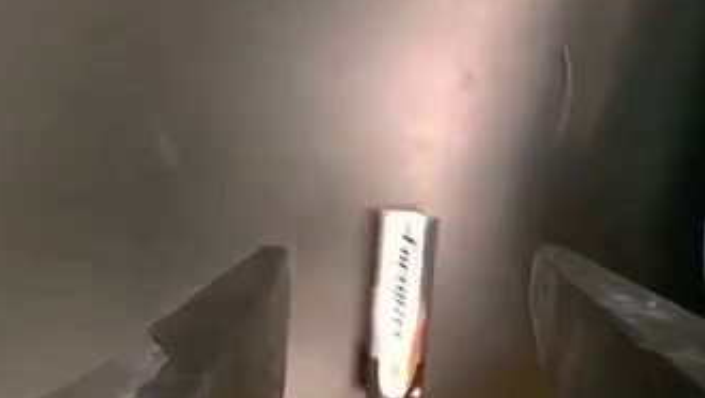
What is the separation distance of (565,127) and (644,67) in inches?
1.20

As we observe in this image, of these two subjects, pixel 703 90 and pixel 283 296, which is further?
pixel 703 90

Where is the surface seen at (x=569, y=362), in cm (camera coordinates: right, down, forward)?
(2.7, 2.1, 8.9)

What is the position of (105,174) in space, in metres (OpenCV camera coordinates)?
(-0.060, -0.006, 0.167)

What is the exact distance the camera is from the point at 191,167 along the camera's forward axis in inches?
6.73

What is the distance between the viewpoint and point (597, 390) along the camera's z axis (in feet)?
0.271

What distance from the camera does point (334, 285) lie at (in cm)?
18.3

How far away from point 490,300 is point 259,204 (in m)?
0.069

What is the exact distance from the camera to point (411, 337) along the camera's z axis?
0.182 meters

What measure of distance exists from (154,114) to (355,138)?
0.051 m

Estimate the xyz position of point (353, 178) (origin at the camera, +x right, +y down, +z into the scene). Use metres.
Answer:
(0.000, -0.006, 0.181)

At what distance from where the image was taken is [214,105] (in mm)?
171

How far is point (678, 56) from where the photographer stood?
0.658 feet

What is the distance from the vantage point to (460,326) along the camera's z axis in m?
0.192

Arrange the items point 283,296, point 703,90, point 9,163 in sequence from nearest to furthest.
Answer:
point 283,296 < point 9,163 < point 703,90

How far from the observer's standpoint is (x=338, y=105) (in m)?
0.178

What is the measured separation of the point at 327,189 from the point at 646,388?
11.6 cm

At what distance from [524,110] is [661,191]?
0.050 metres

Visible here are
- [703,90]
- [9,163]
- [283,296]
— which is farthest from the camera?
[703,90]

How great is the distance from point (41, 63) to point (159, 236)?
50 mm

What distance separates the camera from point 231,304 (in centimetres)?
8.1

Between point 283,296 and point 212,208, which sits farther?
point 212,208

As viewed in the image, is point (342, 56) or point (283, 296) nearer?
point (283, 296)
